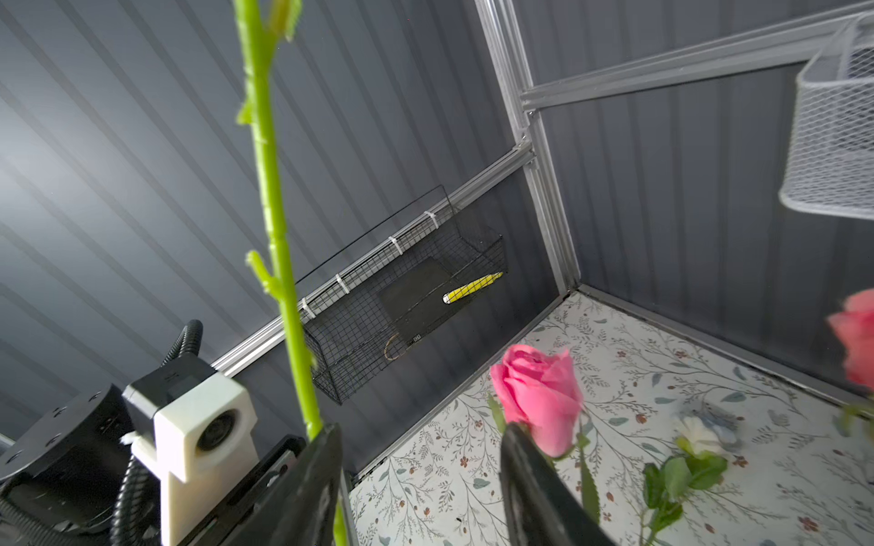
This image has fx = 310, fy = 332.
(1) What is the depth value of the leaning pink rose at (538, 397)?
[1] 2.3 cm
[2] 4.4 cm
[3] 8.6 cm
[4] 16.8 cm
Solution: 4
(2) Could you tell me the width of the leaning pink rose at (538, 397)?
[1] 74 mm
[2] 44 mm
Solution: 2
